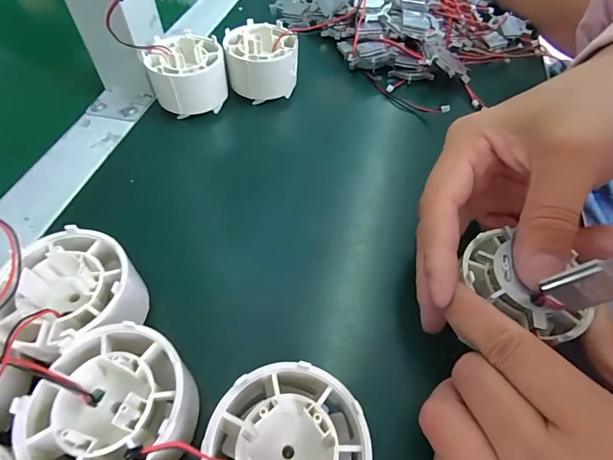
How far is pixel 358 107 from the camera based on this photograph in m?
0.288

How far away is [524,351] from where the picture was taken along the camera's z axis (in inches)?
4.83

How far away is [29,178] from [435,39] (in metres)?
0.307

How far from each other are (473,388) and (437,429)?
0.75 inches

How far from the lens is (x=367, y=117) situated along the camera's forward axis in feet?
0.931

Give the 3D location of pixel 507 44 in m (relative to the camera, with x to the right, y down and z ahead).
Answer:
(0.178, -0.164, 0.326)

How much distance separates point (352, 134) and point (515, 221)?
0.137 meters

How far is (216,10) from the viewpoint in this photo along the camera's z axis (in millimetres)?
383

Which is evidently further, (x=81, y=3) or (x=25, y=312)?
(x=81, y=3)

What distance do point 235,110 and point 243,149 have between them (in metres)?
0.030

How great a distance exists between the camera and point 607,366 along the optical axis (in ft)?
0.436

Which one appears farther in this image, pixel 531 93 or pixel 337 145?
pixel 337 145

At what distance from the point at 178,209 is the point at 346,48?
7.68 inches

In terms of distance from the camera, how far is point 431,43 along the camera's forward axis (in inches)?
11.49

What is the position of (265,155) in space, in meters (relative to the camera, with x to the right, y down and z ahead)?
(-0.031, -0.056, 0.276)

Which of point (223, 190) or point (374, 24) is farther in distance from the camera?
point (374, 24)

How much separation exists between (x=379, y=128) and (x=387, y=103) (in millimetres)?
23

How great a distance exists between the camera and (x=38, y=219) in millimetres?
210

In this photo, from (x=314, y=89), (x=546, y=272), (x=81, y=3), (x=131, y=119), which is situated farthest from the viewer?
(x=314, y=89)

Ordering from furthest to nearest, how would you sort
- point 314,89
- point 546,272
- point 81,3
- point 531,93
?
point 314,89, point 81,3, point 531,93, point 546,272

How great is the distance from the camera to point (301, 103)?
0.286 meters

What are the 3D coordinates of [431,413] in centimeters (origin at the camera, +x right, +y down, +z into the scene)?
(4.4, 6.5, 13.0)

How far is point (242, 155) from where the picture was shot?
0.273 m
